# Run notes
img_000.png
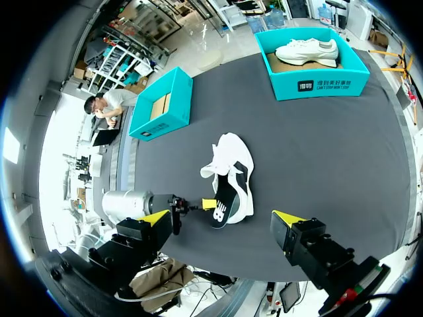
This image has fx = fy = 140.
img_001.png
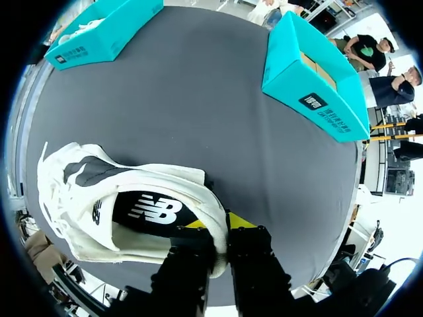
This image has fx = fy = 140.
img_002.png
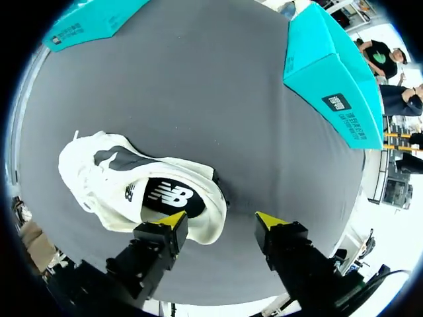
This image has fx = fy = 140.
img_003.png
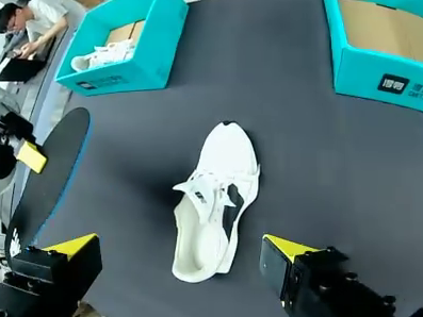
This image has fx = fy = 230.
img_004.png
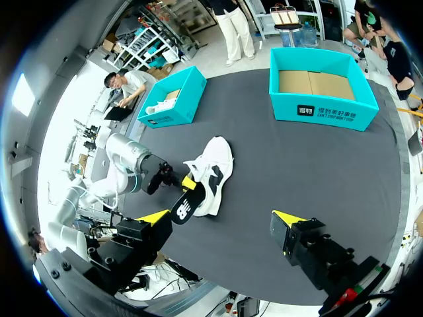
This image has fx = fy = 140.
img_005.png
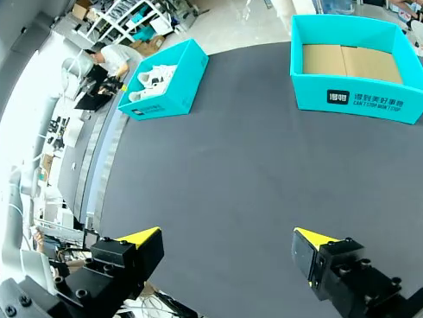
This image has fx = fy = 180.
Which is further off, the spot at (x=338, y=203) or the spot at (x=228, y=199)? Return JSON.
{"value": "spot at (x=228, y=199)"}
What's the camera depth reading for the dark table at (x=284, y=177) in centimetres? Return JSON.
{"value_cm": 42.1}
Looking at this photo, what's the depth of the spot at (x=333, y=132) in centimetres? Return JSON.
{"value_cm": 38.2}
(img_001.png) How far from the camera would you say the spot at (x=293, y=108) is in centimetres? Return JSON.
{"value_cm": 30.9}
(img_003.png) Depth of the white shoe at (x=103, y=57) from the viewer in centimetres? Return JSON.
{"value_cm": 52.8}
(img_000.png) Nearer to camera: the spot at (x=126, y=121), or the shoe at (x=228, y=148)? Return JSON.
{"value": "shoe at (x=228, y=148)"}
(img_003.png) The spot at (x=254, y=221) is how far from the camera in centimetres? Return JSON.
{"value_cm": 39.8}
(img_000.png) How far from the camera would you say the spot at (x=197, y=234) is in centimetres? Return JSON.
{"value_cm": 50.6}
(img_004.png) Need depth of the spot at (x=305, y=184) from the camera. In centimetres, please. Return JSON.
{"value_cm": 36.5}
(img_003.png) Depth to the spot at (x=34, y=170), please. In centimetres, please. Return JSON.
{"value_cm": 21.9}
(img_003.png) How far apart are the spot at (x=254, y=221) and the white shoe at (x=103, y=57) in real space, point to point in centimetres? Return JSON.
{"value_cm": 56.4}
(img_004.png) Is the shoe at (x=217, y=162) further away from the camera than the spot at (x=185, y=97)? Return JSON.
{"value": false}
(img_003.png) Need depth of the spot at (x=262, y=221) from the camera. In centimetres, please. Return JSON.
{"value_cm": 39.2}
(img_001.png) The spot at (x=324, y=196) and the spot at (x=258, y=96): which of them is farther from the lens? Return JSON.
{"value": "spot at (x=324, y=196)"}
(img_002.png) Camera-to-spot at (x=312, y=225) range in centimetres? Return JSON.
{"value_cm": 30.8}
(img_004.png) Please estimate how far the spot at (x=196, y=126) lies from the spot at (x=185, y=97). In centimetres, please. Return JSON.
{"value_cm": 14.8}
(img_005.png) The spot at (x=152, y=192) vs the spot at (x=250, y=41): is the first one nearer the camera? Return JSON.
{"value": true}
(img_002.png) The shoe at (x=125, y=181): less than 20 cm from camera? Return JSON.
{"value": true}
